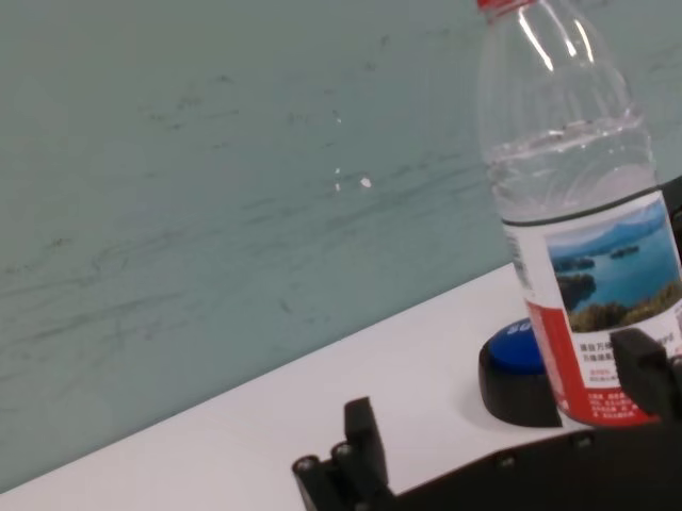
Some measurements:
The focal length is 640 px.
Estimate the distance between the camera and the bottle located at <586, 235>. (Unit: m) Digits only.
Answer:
0.236
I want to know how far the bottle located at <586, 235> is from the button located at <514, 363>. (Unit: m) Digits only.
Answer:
0.127
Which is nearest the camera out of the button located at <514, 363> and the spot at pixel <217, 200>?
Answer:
button located at <514, 363>
